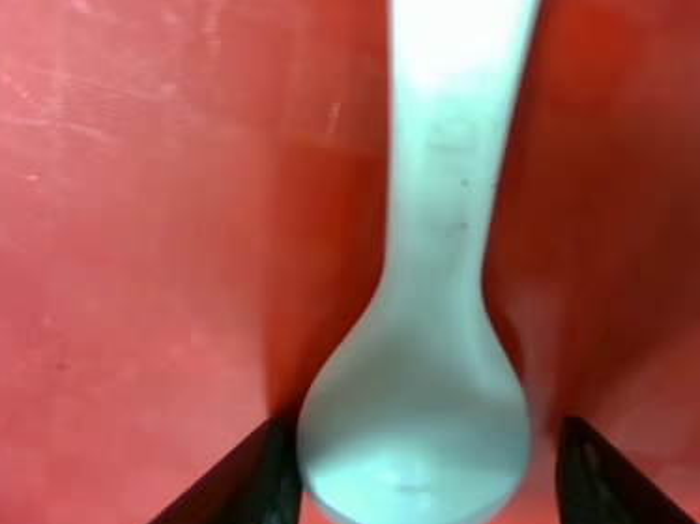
distance from fingertips to the white spoon: 1.4 cm
